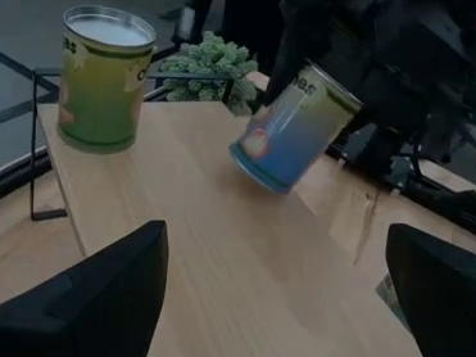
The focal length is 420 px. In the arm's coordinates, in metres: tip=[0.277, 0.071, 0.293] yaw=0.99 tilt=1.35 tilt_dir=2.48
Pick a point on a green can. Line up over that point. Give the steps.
Green can: at (103, 77)
Where the gripper would land: below the picture
Gap right in the picture ≈ -0.102 m
Gap up in the picture ≈ 0.218 m
Picture right, in the arm's axes = (cos(yaw), sin(yaw)) = (cos(0.99), sin(0.99)) = (0.549, 0.836)
Picture up, in the arm's axes = (-sin(yaw), cos(yaw)) = (-0.836, 0.549)
Move = gap right * picture right + gap up * picture up = -0.102 * (0.549, 0.836) + 0.218 * (-0.836, 0.549) = (-0.238, 0.034) m
Target = tip + move = (0.277, 0.071) + (-0.238, 0.034) = (0.039, 0.105) m
Distance to move = sqrt((-0.238)^2 + 0.034^2) = 0.240 m
Lined up to begin with (within 0.02 m)? 0.240 >= 0.02, so no
